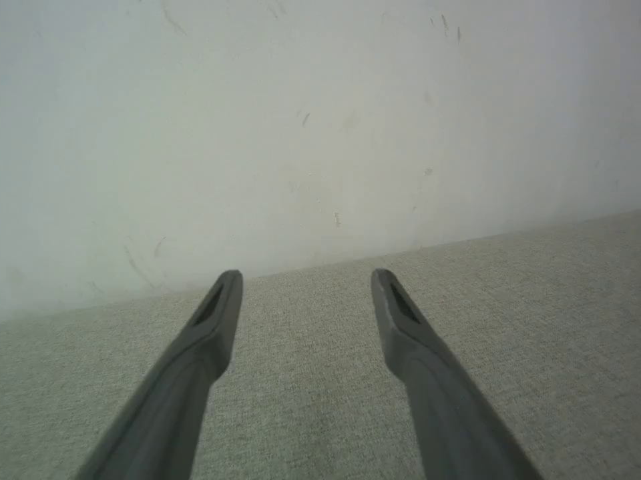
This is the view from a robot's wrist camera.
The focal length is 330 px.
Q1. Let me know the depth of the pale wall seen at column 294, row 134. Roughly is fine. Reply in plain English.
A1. Looking through the camera, the pale wall seen at column 294, row 134 is about 36cm away.

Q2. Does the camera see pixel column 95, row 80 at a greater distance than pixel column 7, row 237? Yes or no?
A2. No

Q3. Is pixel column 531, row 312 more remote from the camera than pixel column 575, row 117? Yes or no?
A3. No

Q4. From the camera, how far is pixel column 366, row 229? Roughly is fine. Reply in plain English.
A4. The depth of pixel column 366, row 229 is 44cm.

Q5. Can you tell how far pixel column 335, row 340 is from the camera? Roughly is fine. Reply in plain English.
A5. From where the picture was taken, pixel column 335, row 340 is about 22cm away.

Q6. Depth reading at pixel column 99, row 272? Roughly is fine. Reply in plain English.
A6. The z-distance from the camera to pixel column 99, row 272 is 39cm.

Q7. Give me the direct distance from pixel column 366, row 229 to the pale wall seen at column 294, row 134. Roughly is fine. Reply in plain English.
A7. The vector from pixel column 366, row 229 to the pale wall seen at column 294, row 134 has a length of 16cm.

